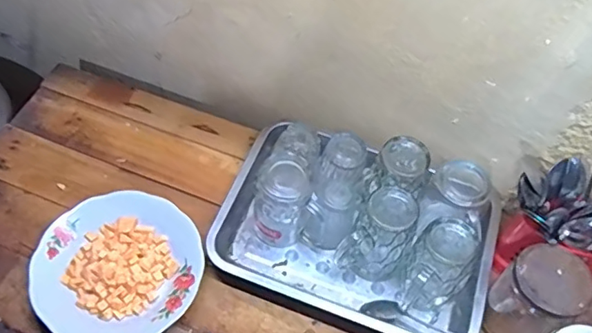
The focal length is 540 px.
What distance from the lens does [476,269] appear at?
2.270 ft

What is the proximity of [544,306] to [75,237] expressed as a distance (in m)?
0.566

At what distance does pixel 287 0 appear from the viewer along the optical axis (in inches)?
26.73

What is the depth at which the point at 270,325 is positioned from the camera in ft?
2.224

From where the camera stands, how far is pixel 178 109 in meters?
0.864

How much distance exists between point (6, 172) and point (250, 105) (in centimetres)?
37.8

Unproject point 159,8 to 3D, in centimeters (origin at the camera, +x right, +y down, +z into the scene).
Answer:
(-20.0, -23.1, 78.1)

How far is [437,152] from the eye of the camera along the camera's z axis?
0.781m

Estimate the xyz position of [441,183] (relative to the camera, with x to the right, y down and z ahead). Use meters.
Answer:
(0.183, 0.022, 0.702)

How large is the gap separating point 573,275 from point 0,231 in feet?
2.344

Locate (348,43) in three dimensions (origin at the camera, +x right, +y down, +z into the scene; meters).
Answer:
(0.065, -0.156, 0.694)

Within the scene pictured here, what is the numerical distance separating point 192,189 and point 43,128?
26.1cm

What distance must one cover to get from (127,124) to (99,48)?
0.628ft

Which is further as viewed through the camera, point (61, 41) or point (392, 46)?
point (61, 41)

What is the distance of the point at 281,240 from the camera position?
74.0 cm

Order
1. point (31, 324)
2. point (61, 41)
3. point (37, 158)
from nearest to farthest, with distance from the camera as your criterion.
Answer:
point (31, 324), point (37, 158), point (61, 41)

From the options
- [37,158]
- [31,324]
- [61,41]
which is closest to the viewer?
[31,324]

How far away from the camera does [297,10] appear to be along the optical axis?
2.247ft

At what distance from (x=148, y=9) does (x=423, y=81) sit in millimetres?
413

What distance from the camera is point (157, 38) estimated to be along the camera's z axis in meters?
0.834

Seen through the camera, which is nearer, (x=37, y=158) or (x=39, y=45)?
(x=37, y=158)

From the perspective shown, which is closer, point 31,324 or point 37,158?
point 31,324

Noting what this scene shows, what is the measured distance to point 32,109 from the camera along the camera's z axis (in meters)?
0.844
